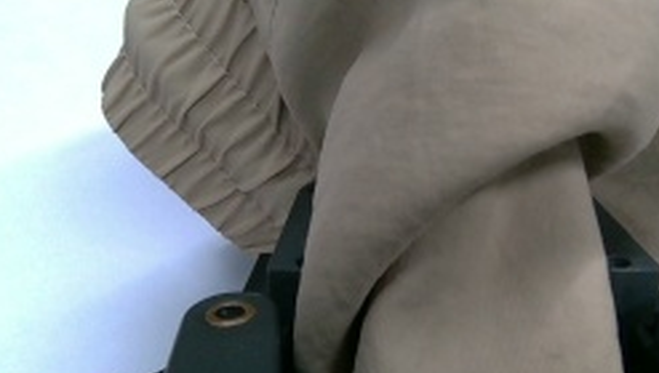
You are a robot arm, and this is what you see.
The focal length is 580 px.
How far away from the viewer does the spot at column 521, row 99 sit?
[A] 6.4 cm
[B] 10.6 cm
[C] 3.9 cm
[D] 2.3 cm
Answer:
A
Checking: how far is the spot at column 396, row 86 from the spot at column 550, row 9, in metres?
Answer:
0.020 m.
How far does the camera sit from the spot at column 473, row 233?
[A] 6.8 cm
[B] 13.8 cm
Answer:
A
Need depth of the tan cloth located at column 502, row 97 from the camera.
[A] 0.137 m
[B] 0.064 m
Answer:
B
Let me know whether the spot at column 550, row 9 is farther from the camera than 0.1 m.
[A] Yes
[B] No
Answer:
B
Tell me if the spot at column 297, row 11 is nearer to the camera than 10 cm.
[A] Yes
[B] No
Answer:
A
